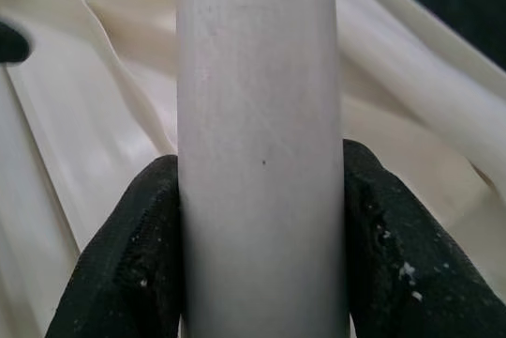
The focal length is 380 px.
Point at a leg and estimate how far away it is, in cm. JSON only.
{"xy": [258, 115], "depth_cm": 6.8}
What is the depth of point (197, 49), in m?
0.07
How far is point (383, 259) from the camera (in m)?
0.06
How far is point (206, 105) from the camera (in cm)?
7.1
